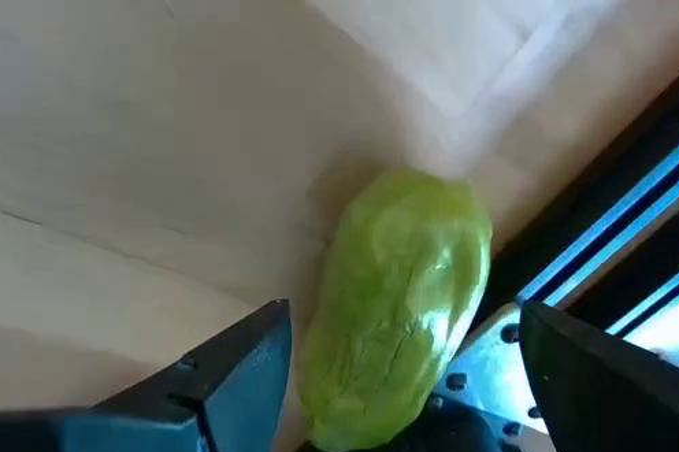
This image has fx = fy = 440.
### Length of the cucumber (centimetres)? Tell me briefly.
Estimated 8.4 cm.

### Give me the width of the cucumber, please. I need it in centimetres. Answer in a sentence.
I'd estimate 4.2 cm.

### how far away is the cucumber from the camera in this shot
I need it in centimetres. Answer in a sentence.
I'd say 11.3 cm.

